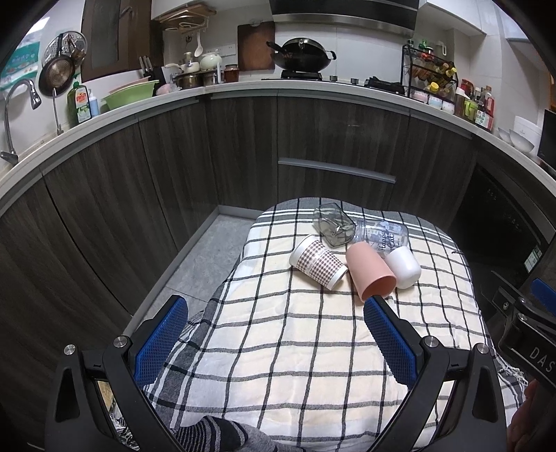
What is the length of the patterned paper cup located at (311, 258) at its widest or tallest, whichever is longer?
0.09 meters.
What's the grasp width for the patterned paper cup located at (311, 258)?
0.06 meters.
The pink cup located at (371, 275) to the patterned paper cup located at (311, 258), how far?
0.11 meters.
